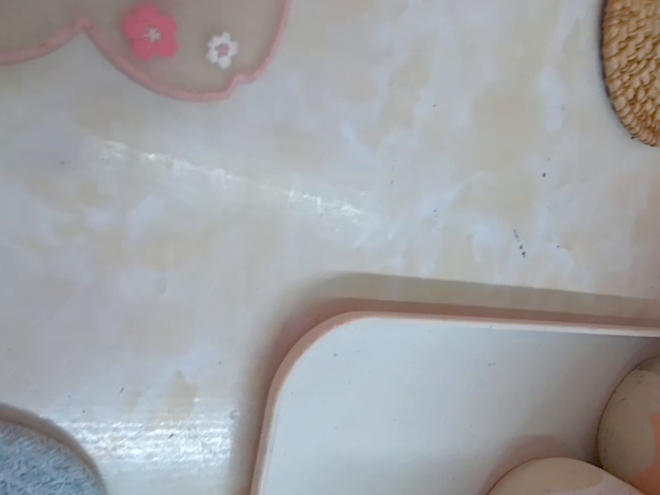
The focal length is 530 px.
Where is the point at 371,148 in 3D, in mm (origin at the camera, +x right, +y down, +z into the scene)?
(13, -33, 194)

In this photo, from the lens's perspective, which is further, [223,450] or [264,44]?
[223,450]

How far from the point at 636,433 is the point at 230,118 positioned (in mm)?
237

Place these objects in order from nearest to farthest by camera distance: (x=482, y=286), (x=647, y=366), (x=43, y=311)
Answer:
1. (x=43, y=311)
2. (x=482, y=286)
3. (x=647, y=366)

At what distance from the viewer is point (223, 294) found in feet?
0.58

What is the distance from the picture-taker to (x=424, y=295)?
0.22m

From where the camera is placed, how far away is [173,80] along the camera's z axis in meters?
0.15

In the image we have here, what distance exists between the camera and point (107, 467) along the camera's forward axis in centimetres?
17.1

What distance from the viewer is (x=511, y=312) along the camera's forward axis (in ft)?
0.82

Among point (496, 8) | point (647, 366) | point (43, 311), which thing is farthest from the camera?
point (647, 366)

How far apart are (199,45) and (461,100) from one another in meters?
0.10

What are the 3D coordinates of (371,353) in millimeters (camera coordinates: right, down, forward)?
(15, 39, 212)

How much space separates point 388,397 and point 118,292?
0.386 ft

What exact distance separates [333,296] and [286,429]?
51mm

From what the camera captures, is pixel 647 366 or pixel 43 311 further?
pixel 647 366

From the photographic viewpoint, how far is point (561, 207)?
0.25m

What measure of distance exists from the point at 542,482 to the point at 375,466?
3.04 inches

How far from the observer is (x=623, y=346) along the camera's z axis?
290mm

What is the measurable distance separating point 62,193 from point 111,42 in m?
0.04

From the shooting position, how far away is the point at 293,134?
178 mm

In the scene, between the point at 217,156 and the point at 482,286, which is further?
the point at 482,286

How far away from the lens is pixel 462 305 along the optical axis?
234mm

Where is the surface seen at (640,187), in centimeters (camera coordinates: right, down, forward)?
(14.4, -2.6, 27.1)
